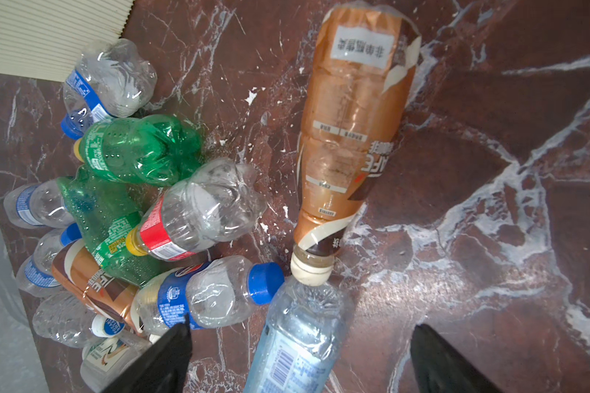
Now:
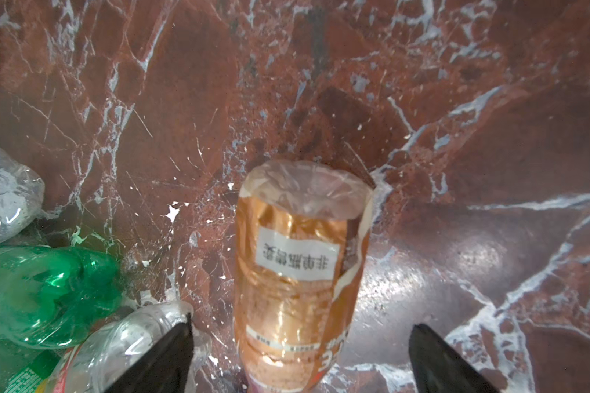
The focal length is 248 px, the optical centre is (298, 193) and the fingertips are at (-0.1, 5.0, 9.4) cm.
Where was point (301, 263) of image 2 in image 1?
[364, 49]
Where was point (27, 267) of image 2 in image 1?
[147, 119]
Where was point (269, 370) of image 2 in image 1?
[324, 159]
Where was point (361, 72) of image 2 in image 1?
out of view
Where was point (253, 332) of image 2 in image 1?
[318, 124]
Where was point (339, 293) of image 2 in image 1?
[387, 88]
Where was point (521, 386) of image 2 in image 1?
[538, 241]
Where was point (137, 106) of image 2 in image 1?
[237, 10]
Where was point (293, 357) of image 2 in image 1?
[345, 143]
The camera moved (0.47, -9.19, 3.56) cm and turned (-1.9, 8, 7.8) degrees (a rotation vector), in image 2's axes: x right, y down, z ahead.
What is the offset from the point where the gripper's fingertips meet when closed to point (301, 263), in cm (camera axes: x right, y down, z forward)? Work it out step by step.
Same point in image 1: (364, 49)
Lens distortion: small
Corrected for the turn = (364, 49) rotated by (1.9, -8, -7.8) degrees = (309, 36)
Disparity in y = 36 - 263 = -227 px
Pixels from centre = 36 - 193 = -157 px
Depth = (focal length * move down - pixels from centre * move ahead) / disparity = (248 * (-9.19) - (-157) * 3.56) / (-227) = (-2279.12 - (-558.92)) / (-227) = -1720.2 / (-227) = 7.6 cm
Right of the camera = (x - centre x) * depth / focal length = (301 - 298) * 7.6 / 248 = 0.1 cm
Down from the camera = (y - centre y) * depth / focal length = (263 - 193) * 7.6 / 248 = 2.1 cm
From the fingertips = (right, down, depth) - fingertips = (0.1, 2.1, 7.6) - (-0.1, 5.0, 9.4) = (0.2, -2.9, -1.8) cm
Would the fingertips close on that exact spot? no
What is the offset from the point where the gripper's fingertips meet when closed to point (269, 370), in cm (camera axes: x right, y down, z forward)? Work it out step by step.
Same point in image 1: (324, 159)
Lens distortion: small
Corrected for the turn = (324, 159) rotated by (1.9, -8, -7.8) degrees = (284, 150)
Disparity in y = 150 - 370 = -220 px
Pixels from centre = 150 - 193 = -43 px
Depth = (focal length * move down - pixels from centre * move ahead) / disparity = (248 * (-9.19) - (-43) * 3.56) / (-220) = (-2279.12 - (-153.08)) / (-220) = -2126.04 / (-220) = 9.7 cm
Right of the camera: about -1.1 cm
Down from the camera: about 6.5 cm
From the fingertips = (right, down, depth) - fingertips = (-1.1, 6.5, 9.7) - (-0.1, 5.0, 9.4) = (-1.0, 1.5, 0.3) cm
Would the fingertips close on that exact spot? maybe
